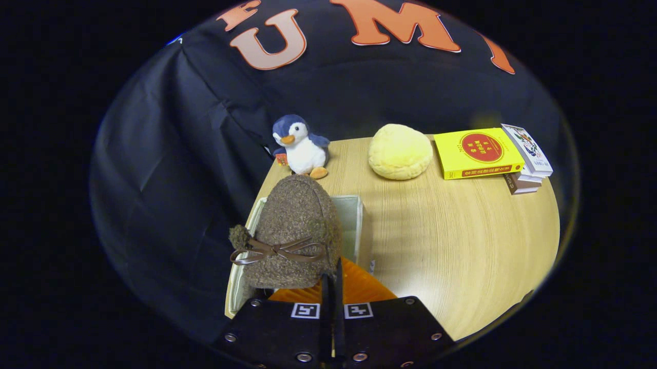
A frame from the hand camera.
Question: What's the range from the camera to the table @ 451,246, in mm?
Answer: 285

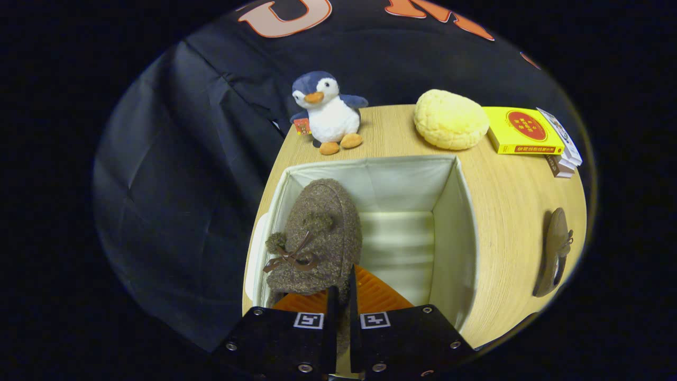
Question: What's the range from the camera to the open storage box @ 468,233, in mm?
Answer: 119

